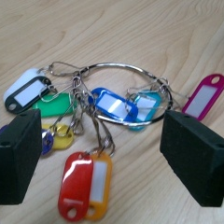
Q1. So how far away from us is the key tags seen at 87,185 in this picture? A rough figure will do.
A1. 14 cm

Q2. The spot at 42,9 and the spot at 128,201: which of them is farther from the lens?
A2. the spot at 42,9

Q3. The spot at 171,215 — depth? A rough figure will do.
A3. 15 cm

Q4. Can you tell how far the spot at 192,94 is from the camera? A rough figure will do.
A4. 19 cm

